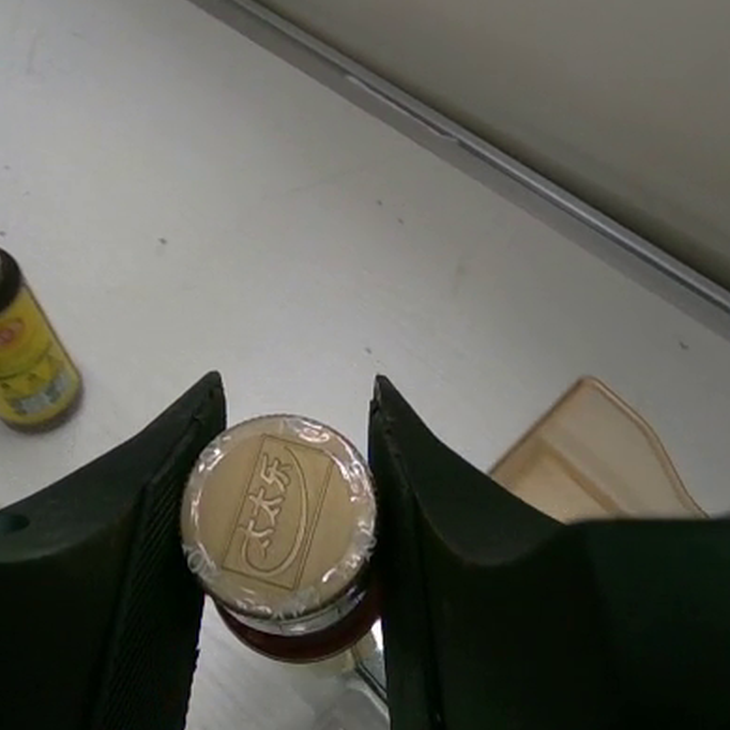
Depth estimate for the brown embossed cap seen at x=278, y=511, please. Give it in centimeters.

10.0 cm

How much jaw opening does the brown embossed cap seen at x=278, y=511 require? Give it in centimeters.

2.6 cm

